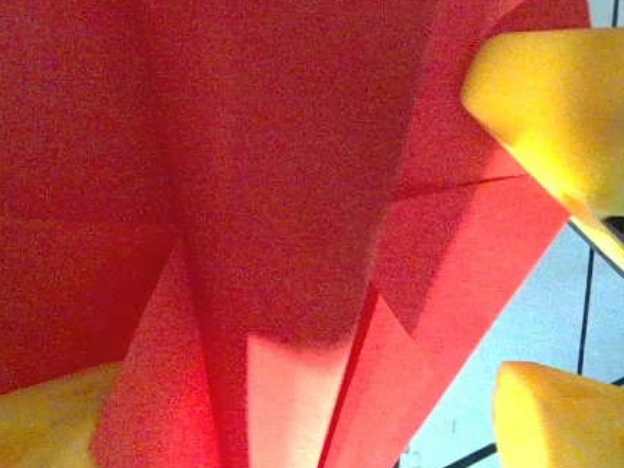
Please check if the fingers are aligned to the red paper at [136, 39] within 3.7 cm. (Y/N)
N
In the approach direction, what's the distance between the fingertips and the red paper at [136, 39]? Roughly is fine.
2 cm
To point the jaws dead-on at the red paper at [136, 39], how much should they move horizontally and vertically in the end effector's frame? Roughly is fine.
3 cm left; 5 cm up
